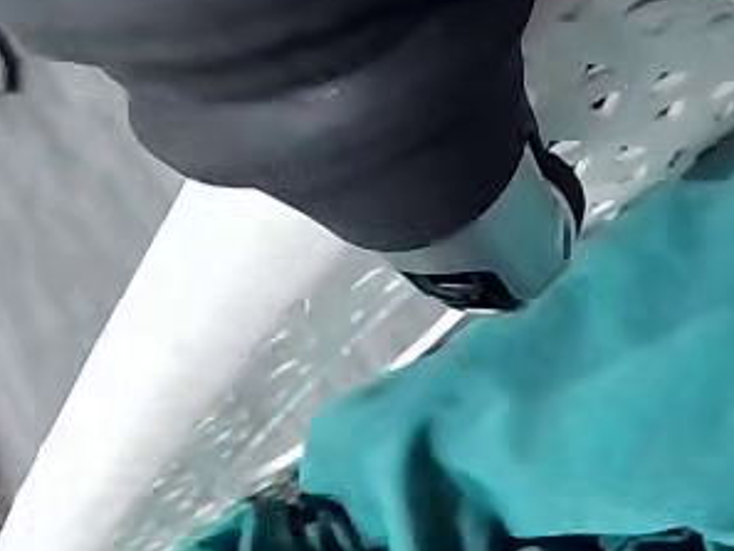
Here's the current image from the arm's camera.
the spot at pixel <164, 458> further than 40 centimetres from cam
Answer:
no
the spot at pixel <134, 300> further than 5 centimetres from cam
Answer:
yes
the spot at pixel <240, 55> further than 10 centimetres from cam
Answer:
no
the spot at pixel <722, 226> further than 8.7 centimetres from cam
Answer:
yes
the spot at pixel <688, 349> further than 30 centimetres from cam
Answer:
no
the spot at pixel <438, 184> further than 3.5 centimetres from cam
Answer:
yes
